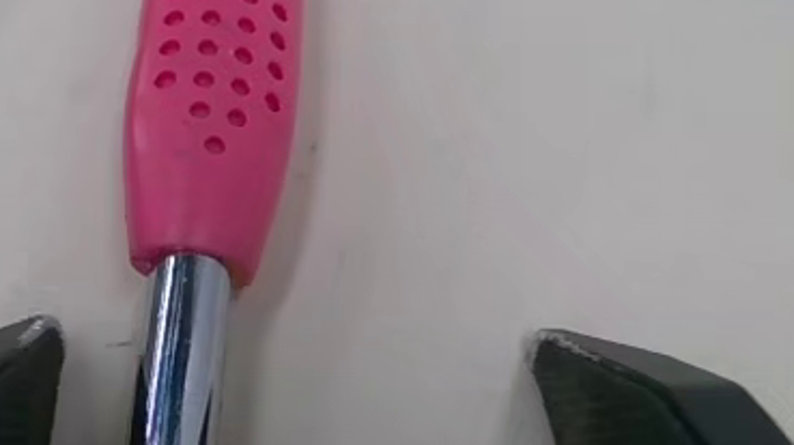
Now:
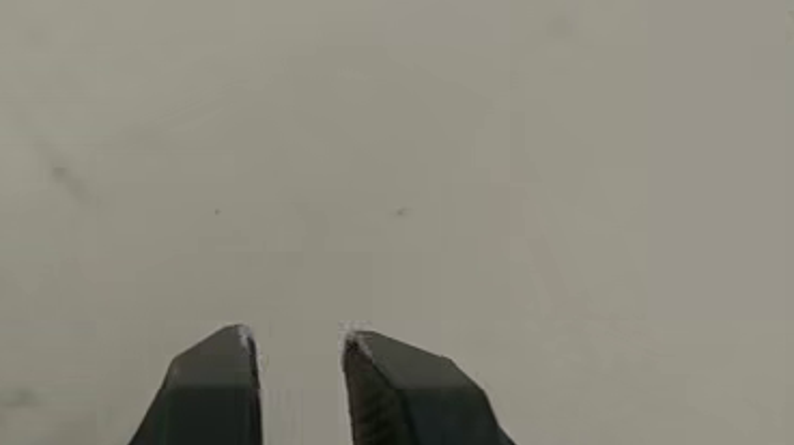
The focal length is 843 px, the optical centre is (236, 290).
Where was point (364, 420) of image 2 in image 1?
on the gripper
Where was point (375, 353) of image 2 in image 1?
on the gripper
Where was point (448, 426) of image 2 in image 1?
on the gripper
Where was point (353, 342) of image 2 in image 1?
on the gripper
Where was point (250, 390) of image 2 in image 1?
on the gripper
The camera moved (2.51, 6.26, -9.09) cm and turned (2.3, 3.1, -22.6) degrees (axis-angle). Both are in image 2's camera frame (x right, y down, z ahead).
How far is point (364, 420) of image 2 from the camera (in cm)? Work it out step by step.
Same point in image 1: it moves with the camera, so can't triangulate
Depth by eye ~ 8.6 cm
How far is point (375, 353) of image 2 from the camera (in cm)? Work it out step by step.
Same point in image 1: it moves with the camera, so can't triangulate
Depth by eye ~ 8.5 cm
